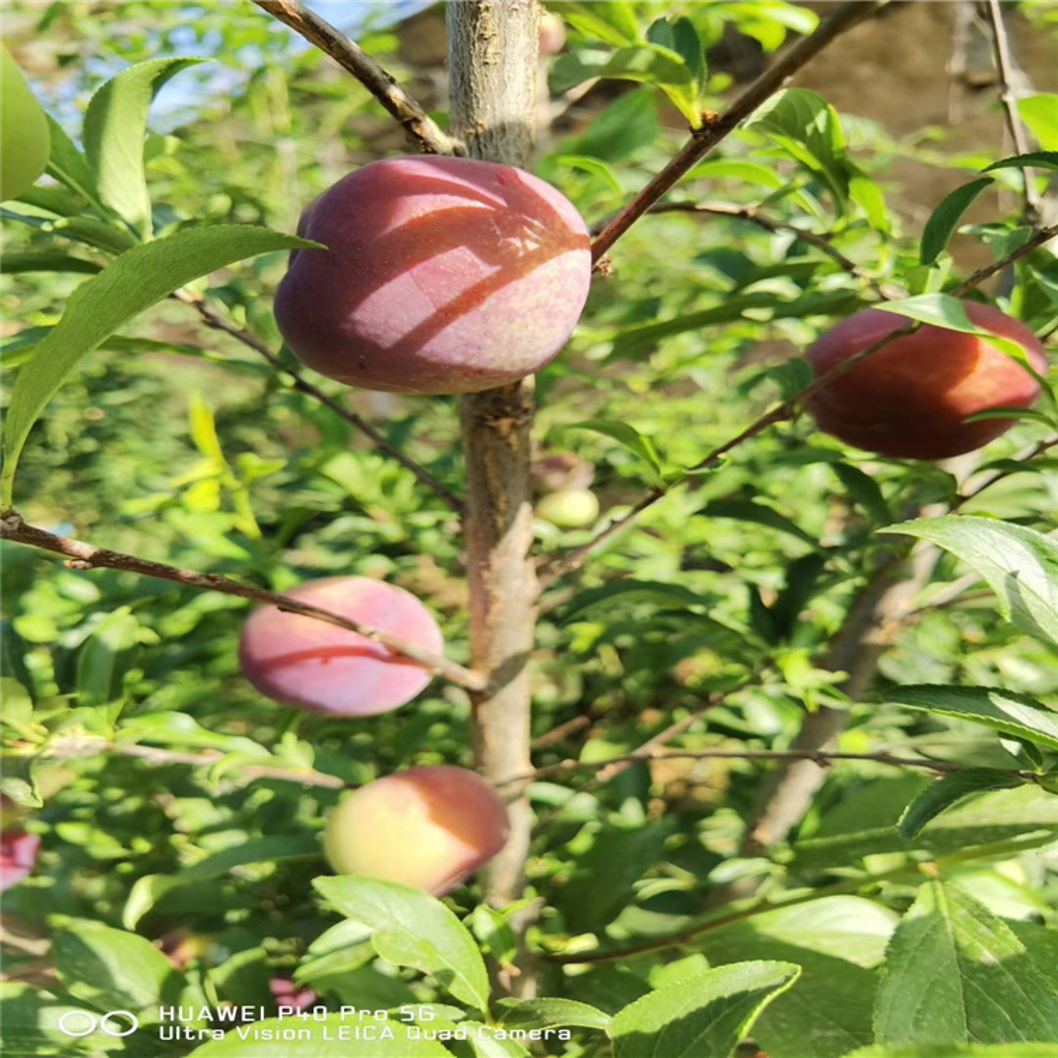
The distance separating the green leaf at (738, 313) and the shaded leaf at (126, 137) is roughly fourteen centimetres.
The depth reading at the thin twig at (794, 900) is twenty-six centimetres.
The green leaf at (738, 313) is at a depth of twenty-nine centimetres.
